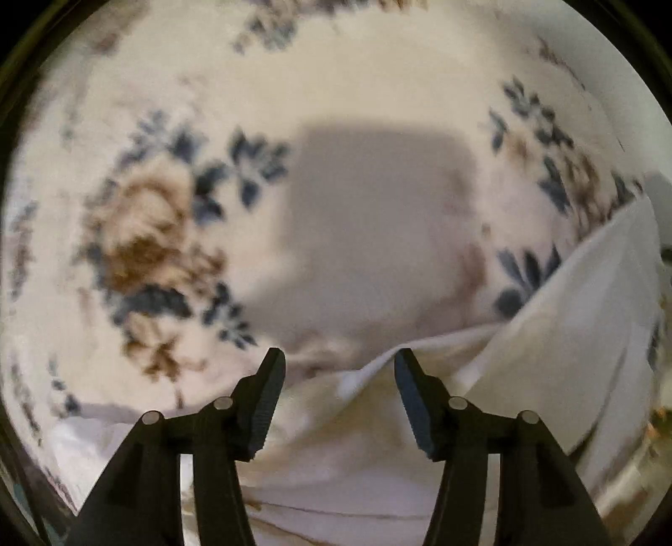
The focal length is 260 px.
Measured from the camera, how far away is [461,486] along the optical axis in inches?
1.69

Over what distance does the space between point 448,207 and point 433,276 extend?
0.132 ft

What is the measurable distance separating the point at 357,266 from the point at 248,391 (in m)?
0.080

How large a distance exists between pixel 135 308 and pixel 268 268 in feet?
0.341

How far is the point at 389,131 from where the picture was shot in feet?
0.433

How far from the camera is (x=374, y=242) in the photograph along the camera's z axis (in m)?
0.131

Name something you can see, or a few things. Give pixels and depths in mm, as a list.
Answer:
- floral bedspread [167,231]: 135 mm
- white pants [377,420]: 130 mm

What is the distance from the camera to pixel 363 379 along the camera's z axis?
12.7 cm

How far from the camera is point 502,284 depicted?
0.128 meters

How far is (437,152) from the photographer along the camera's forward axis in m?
0.131

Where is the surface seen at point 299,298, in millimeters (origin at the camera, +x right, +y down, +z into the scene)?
(-20, 7, 132)

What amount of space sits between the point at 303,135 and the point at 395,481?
222 millimetres

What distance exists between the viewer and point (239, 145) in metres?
0.135

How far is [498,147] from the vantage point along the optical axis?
0.424 ft

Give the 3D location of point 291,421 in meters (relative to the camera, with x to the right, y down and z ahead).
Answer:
(-0.026, 0.077, 0.130)
